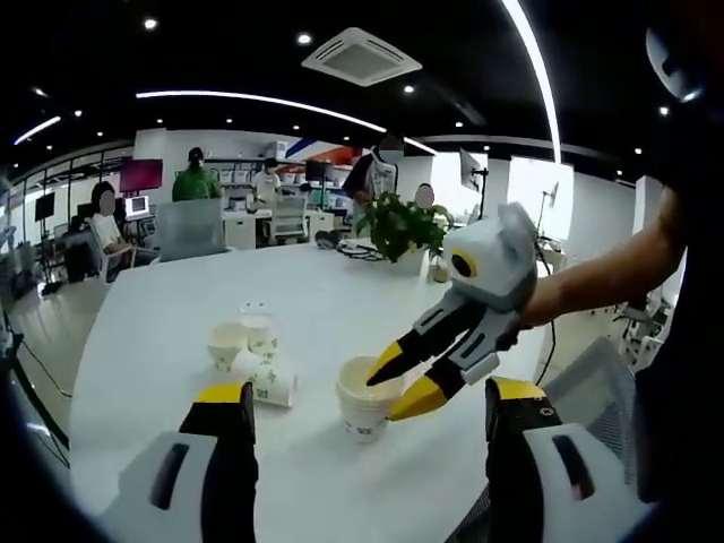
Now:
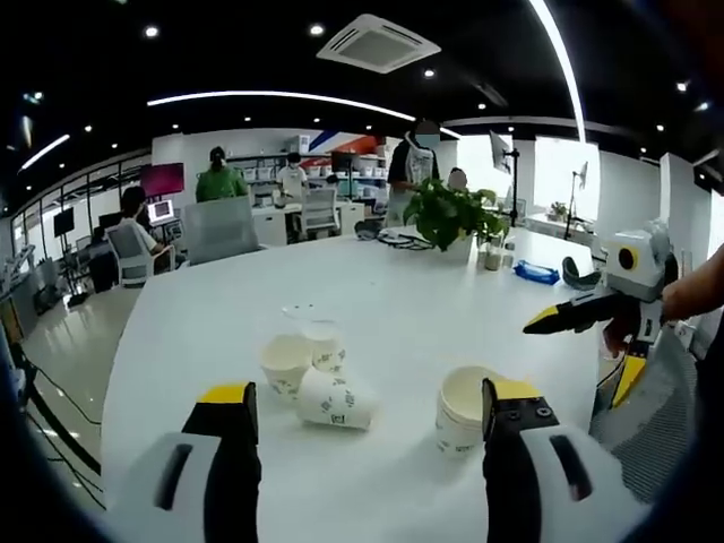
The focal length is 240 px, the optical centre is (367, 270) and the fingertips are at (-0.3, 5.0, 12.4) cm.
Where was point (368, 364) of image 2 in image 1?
[300, 356]
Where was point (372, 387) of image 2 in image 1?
[300, 374]
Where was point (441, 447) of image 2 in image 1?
[346, 428]
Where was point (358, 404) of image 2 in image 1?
[278, 381]
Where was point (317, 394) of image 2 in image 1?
[245, 370]
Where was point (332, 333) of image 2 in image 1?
[266, 323]
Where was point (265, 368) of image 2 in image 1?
[208, 347]
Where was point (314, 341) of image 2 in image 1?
[249, 328]
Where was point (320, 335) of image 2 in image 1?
[255, 324]
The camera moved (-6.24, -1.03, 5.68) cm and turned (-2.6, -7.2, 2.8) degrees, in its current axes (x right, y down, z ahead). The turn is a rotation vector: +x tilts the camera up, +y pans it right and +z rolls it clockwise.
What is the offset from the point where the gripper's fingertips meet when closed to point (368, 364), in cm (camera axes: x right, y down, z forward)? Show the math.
Match in image 1: (300, 356)
Lens distortion: too large to triangulate
Depth by eye ≈ 36.4 cm
Right of the camera ≈ 0.1 cm
Down from the camera ≈ 15.1 cm
Offset = (right, down, depth) − fingertips = (0.1, 15.1, 36.4) − (-0.3, 5.0, 12.4) = (0.4, 10.1, 24.0) cm
Between the fingers? no
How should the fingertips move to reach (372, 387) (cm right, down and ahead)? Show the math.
Match in image 1: (300, 374)
Lens distortion: too large to triangulate
Depth by eye ≈ 31.6 cm
Right of the camera ≈ 0.7 cm
Down from the camera ≈ 16.8 cm
Offset = (right, down, depth) − fingertips = (0.7, 16.8, 31.6) − (-0.3, 5.0, 12.4) = (1.0, 11.8, 19.2) cm
Between the fingers? no
